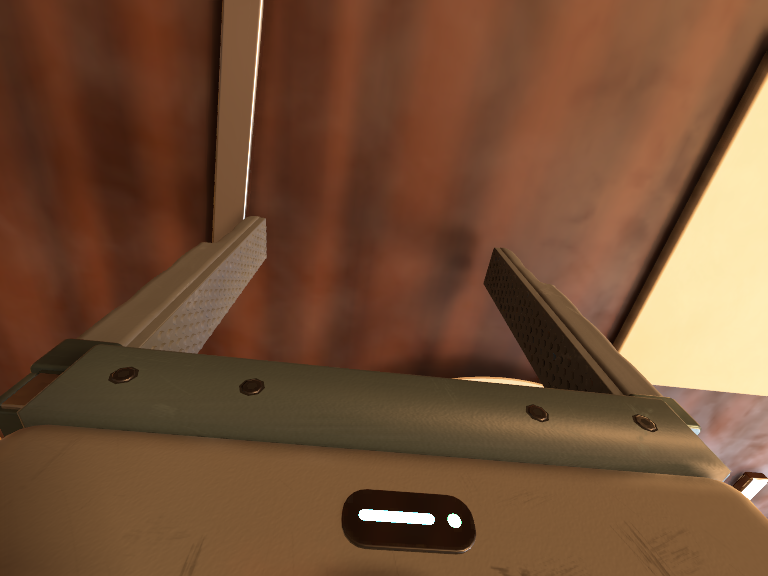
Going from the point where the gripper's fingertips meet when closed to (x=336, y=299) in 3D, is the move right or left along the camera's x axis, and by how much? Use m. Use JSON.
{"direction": "left", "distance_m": 0.029}

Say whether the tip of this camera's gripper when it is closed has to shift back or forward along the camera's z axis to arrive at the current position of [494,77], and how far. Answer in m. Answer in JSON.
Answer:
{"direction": "back", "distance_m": 0.027}

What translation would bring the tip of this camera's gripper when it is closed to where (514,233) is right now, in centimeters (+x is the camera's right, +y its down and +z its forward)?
(8.1, -1.2, 1.0)

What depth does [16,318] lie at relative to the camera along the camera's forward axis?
23.9 centimetres

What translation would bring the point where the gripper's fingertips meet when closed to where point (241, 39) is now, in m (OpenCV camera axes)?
(-0.063, -0.093, -0.043)

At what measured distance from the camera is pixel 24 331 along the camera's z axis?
0.24 m

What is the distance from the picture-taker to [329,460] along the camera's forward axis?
0.06 metres

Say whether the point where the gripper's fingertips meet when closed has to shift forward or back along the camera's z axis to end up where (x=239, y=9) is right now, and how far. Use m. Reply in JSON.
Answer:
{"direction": "back", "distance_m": 0.048}

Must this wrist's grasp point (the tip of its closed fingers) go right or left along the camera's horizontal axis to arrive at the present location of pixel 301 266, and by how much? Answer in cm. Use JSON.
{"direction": "left", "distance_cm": 4.9}

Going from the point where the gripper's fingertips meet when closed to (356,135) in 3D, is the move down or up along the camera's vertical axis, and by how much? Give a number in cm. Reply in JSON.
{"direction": "up", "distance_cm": 6.1}

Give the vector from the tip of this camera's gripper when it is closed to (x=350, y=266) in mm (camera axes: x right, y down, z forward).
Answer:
(-19, 7, 19)

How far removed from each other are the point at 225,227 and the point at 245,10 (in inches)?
4.08

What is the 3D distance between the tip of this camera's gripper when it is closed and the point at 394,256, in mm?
18

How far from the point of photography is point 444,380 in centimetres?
8.0

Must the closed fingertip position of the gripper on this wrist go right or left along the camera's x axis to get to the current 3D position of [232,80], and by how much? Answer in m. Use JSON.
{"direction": "left", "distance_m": 0.070}

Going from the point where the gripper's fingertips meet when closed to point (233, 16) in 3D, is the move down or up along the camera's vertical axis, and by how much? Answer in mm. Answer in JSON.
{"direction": "up", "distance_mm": 101}

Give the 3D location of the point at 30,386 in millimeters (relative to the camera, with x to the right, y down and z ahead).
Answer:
(-75, 21, 76)

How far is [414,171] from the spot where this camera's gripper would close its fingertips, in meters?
0.05

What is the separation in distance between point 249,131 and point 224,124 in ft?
0.04

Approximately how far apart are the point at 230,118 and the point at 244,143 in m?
0.01
